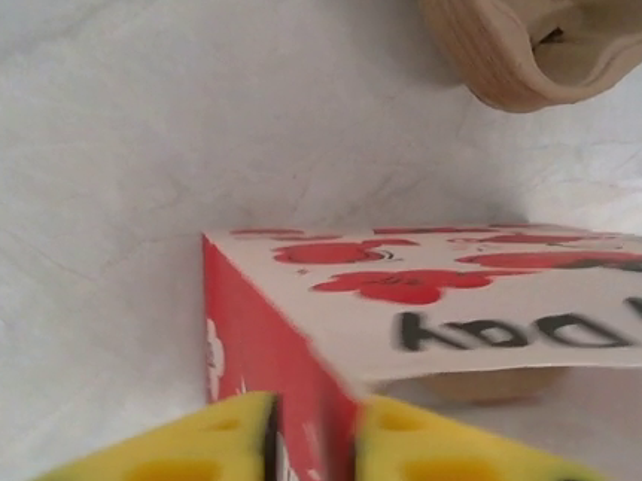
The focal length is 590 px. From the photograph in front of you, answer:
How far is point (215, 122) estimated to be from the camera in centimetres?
32.1

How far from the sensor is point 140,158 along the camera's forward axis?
31.3 cm

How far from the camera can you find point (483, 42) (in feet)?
0.911

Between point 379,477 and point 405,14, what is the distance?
0.325 meters

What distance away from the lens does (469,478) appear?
0.237 feet

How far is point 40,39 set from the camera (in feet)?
0.962

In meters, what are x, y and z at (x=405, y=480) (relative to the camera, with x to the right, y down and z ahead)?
(0.009, 0.027, 0.068)

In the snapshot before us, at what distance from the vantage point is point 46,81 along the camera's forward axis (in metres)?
0.296

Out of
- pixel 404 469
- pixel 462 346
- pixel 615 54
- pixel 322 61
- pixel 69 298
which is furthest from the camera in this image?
pixel 322 61

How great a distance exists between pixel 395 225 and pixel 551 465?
29.1cm

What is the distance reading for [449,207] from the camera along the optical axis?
364mm

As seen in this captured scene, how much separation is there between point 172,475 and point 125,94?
273mm

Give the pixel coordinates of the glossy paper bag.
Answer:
(507, 297)

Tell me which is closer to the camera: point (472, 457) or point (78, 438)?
point (472, 457)

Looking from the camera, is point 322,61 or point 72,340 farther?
point 322,61

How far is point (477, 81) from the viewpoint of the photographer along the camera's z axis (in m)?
0.300

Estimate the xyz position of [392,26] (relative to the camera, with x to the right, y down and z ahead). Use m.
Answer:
(0.043, -0.128, 0.343)

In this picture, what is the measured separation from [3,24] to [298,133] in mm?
165
